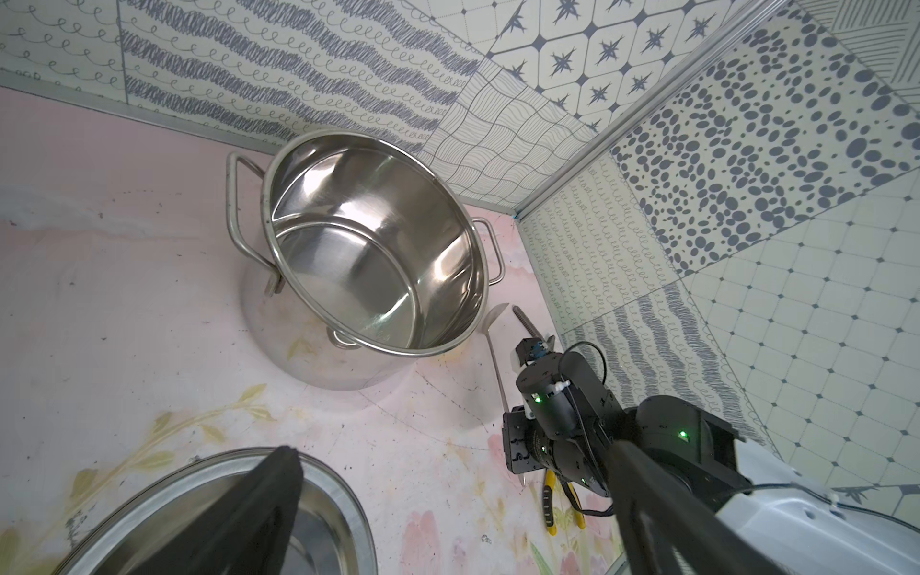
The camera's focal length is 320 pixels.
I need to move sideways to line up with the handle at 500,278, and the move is 6.2 centimeters to the right.
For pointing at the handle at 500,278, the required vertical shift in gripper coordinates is down.
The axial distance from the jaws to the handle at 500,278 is 33.1 centimeters.
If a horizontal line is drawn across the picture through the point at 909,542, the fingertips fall above it.
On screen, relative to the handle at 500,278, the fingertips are lower.
